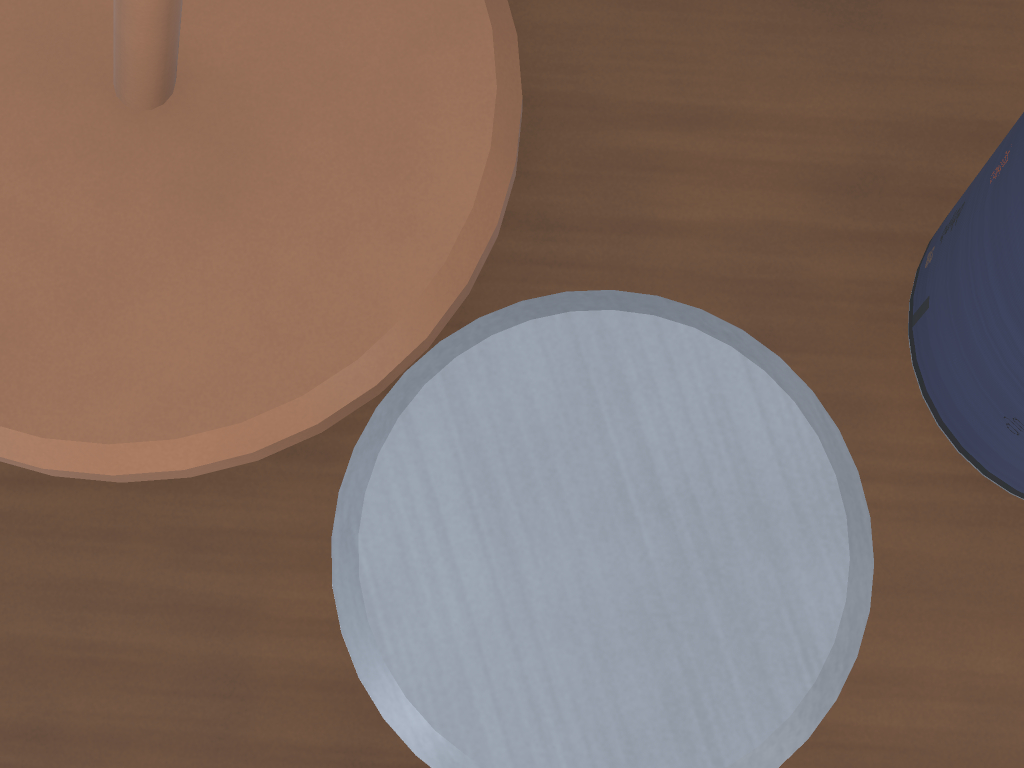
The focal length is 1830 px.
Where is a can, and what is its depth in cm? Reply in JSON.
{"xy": [602, 544], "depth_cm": 24.5}
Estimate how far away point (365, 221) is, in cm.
35.2
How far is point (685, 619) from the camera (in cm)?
24.3
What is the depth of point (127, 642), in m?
0.35
